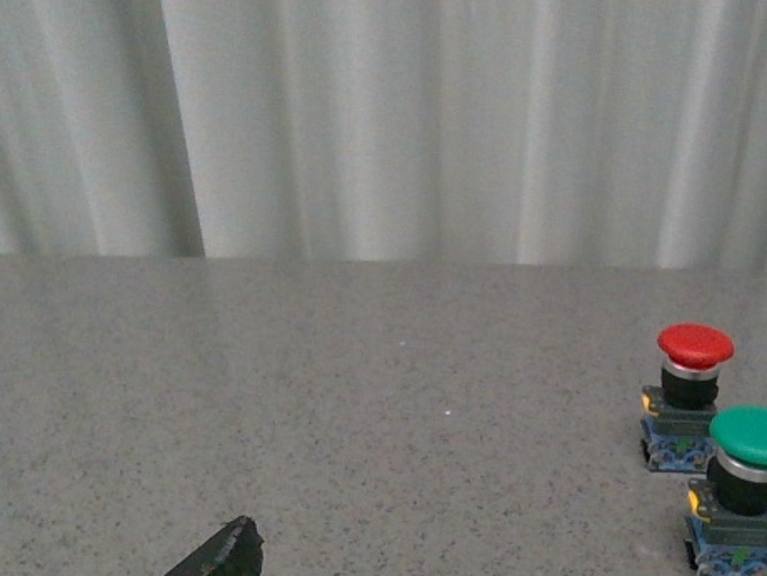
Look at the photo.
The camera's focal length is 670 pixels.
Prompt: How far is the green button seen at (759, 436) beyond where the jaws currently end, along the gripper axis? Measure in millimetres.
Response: 136 millimeters

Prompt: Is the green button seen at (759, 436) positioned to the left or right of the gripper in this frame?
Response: right

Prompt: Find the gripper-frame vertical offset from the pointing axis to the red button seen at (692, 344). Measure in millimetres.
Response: 83 millimeters down

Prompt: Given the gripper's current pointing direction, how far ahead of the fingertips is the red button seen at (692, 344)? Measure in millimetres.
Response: 229 millimeters

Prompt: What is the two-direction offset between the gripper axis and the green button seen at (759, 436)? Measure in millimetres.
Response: 104 millimeters right and 76 millimeters down

